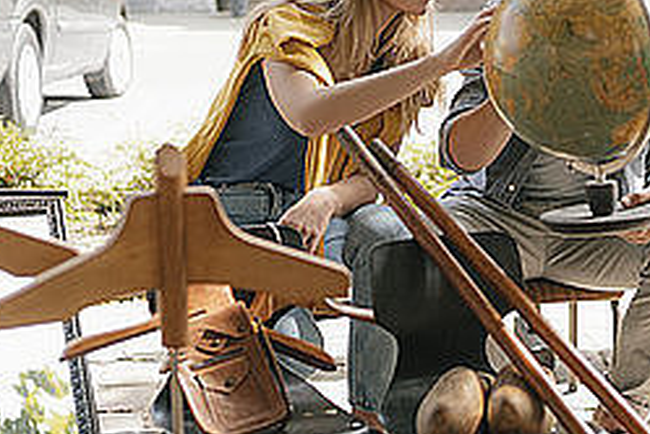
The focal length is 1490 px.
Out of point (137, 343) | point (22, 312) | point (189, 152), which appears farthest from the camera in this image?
point (137, 343)

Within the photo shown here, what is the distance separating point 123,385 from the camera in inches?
158

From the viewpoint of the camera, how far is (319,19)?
301 centimetres

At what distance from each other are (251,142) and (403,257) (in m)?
0.64

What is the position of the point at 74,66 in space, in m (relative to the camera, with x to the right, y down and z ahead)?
(-1.18, -0.71, 7.19)

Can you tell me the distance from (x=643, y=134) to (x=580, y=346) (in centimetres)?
232

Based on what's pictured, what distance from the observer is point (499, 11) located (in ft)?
6.49

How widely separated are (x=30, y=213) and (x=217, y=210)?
1.50 metres

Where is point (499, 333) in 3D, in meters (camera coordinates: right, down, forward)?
(0.27, 0.18, 2.29)

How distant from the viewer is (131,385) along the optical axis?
401 cm

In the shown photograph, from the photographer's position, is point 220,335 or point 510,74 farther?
point 220,335

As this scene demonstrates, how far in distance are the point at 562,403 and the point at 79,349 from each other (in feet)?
2.29

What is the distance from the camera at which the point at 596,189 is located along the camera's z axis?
7.07ft

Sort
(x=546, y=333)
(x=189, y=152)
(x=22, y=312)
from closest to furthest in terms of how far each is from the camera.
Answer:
(x=22, y=312) → (x=546, y=333) → (x=189, y=152)

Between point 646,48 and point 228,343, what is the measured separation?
107 centimetres

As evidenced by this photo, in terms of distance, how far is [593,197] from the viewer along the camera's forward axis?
2.16m

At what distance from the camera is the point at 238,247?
1.77 metres

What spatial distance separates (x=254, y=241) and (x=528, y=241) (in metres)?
1.44

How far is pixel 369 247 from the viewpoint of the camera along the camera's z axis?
8.85 feet

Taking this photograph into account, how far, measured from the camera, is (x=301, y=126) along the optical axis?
2.85 metres

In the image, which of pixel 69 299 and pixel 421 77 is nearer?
pixel 69 299

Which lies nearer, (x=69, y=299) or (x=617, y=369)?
(x=69, y=299)

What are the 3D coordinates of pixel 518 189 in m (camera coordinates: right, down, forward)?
(0.41, -0.06, 3.13)
